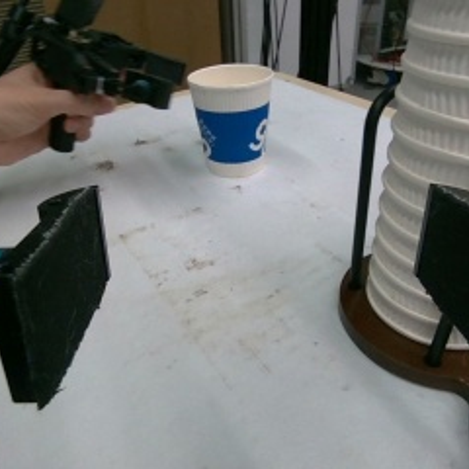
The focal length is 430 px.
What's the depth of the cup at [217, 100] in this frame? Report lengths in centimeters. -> 36.8cm
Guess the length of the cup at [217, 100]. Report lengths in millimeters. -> 114mm
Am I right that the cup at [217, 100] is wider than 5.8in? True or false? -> false
